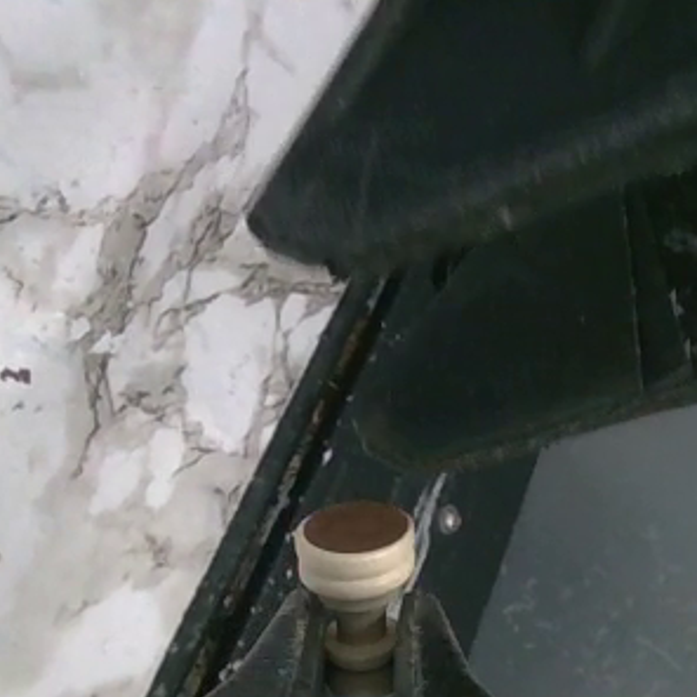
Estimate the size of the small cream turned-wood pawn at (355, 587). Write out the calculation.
Actual span ≈ 2.3 cm
Opposite edges: (355, 502), (355, 669)
Apparent span = 669 - 502 = 167 px
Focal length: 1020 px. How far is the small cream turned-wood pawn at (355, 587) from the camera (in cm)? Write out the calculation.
Distance = focal length × actual span / apparent span = 1020 × 2.3 / 167 = 14.0 cm
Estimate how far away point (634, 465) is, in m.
0.581
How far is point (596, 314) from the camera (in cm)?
15.0
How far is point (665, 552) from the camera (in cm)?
60.9
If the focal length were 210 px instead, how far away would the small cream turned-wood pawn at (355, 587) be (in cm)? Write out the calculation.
Distance = focal length × actual span / apparent span = 210 × 2.3 / 167 = 2.9 cm
